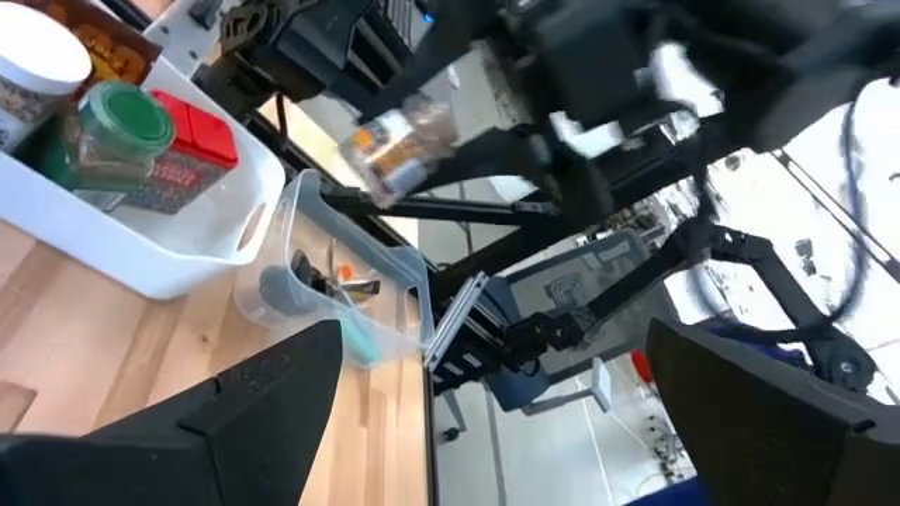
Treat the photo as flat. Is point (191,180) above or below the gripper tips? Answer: above
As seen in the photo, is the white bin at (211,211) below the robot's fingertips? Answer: no
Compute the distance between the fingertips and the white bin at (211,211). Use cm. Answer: 38.1
